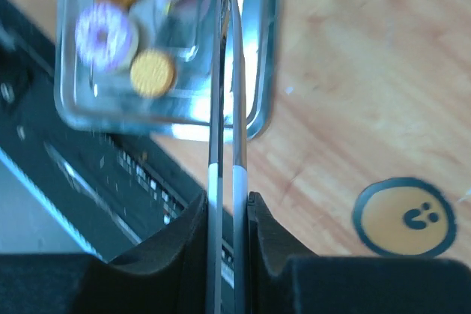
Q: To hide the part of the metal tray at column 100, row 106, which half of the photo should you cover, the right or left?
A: left
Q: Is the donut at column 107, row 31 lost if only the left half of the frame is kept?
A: no
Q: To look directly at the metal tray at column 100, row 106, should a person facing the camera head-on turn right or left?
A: right
